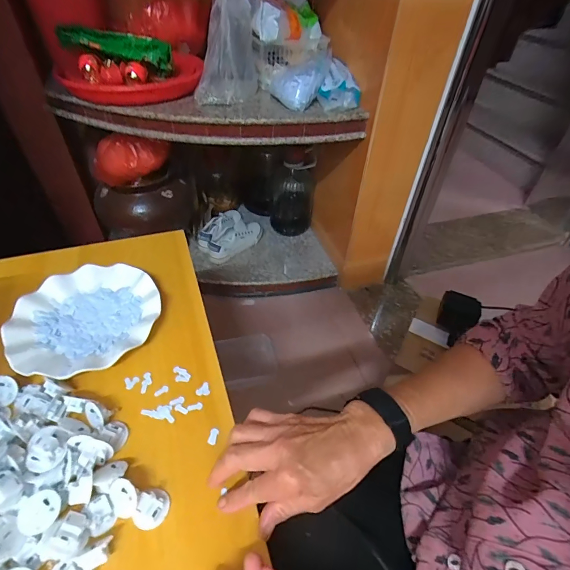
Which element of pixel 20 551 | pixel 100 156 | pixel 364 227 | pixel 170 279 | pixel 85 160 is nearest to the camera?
pixel 20 551

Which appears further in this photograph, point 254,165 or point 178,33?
point 254,165

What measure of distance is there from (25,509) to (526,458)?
0.44 metres

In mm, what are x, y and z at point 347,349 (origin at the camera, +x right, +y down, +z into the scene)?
(200, 207, 1132)

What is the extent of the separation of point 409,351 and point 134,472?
0.55 meters

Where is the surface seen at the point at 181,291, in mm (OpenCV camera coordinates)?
(-156, 10, 532)

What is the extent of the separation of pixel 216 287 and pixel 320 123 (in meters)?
0.62

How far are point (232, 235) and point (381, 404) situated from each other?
1.02 meters

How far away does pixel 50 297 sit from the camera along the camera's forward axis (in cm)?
49.3

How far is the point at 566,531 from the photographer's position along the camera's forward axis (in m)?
0.25

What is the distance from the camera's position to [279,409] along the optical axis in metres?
0.92

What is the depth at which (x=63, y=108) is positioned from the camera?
91.6cm

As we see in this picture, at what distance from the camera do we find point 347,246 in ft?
3.96

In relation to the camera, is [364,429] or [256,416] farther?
[256,416]

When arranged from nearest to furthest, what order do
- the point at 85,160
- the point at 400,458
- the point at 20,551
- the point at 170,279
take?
the point at 20,551 < the point at 400,458 < the point at 170,279 < the point at 85,160

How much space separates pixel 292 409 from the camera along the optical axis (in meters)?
0.93

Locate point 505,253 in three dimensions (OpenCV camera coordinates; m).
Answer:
(0.885, -0.126, 1.411)

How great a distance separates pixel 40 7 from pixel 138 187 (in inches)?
19.72

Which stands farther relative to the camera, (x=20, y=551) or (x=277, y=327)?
(x=277, y=327)

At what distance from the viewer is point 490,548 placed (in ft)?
0.87

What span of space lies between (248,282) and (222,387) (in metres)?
0.79

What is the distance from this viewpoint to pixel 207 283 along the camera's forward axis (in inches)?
46.84

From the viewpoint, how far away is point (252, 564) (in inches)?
10.70
